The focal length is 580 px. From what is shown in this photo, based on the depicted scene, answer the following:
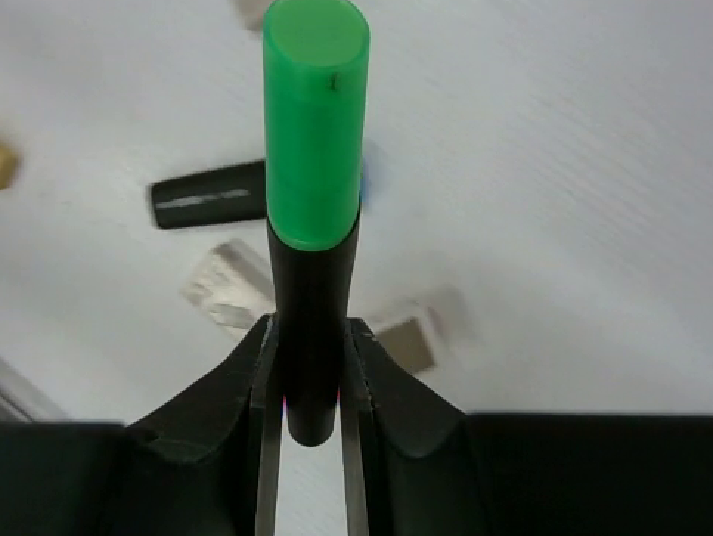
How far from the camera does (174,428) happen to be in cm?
7.6

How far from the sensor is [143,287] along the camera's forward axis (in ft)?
0.977

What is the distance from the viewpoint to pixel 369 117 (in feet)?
0.835

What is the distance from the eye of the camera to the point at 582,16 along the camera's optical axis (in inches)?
9.05

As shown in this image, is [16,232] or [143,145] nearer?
[143,145]

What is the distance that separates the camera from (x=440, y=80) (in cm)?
24.6

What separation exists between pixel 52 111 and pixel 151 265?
0.093 metres

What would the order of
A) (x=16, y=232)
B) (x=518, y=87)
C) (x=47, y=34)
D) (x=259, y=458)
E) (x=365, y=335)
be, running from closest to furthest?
(x=259, y=458), (x=365, y=335), (x=518, y=87), (x=47, y=34), (x=16, y=232)

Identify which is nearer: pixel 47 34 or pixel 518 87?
pixel 518 87

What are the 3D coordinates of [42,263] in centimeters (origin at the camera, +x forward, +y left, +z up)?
(30.7, 17.3, 0.2)

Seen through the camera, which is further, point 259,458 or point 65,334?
point 65,334

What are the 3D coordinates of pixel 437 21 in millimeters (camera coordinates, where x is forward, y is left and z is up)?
(240, -33, 102)

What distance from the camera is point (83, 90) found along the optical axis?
27.7 cm

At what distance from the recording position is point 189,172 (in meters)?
0.277

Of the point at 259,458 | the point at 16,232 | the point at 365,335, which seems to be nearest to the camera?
the point at 259,458

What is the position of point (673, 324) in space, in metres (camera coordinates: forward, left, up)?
(0.253, -0.132, -0.023)

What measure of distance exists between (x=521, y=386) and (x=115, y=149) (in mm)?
226

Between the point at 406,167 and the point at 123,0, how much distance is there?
6.12 inches

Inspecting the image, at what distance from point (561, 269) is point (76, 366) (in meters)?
0.260

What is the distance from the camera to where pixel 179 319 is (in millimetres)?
299

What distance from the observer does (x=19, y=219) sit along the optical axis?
0.992 ft

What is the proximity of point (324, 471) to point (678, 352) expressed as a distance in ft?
0.573

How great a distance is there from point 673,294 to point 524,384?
73mm
